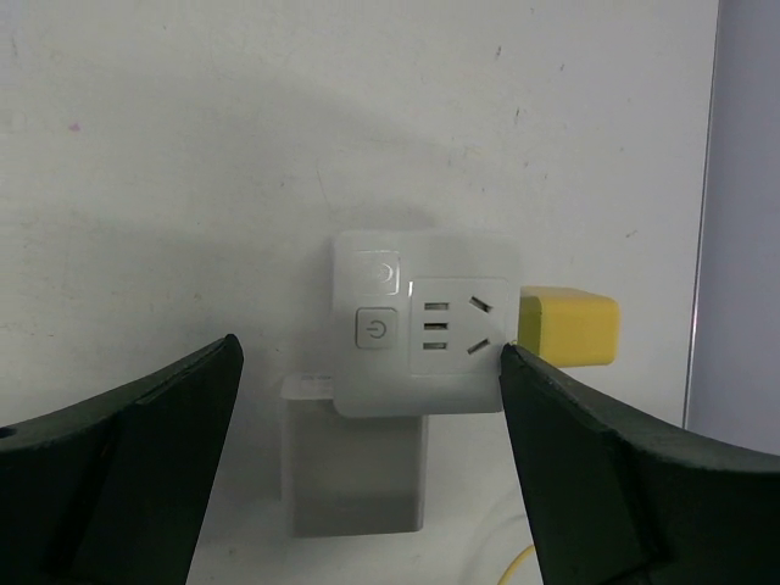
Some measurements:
### Estimate the camera-relative 3D coordinates of the white adapter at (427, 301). Units: cm. Axes: x right, y up, z backward.
[1.2, -0.2, -14.4]

